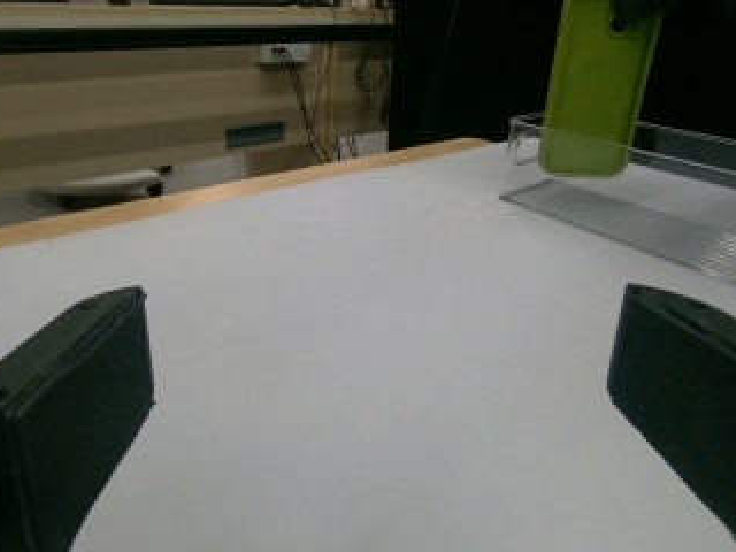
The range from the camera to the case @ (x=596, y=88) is 44 cm.
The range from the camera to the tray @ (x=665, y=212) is 40 cm.
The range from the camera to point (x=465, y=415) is 23 cm.
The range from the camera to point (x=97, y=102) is 122 cm.
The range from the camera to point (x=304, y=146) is 172 cm.
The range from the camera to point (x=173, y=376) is 24 cm.
